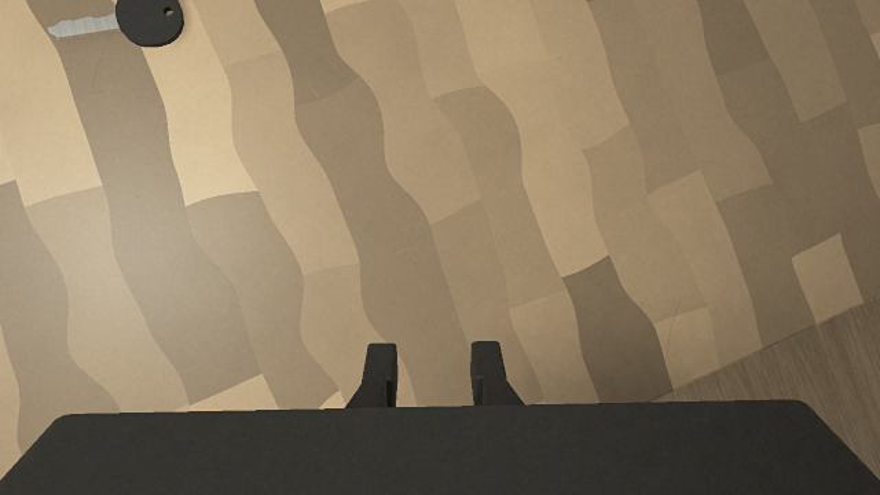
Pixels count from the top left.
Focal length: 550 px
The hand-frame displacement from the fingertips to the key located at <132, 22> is 0.14 m to the left, 0.07 m up and 0.16 m forward.
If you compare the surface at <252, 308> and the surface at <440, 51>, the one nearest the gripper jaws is the surface at <252, 308>.
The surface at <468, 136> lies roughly 0.17 m from the fingertips.
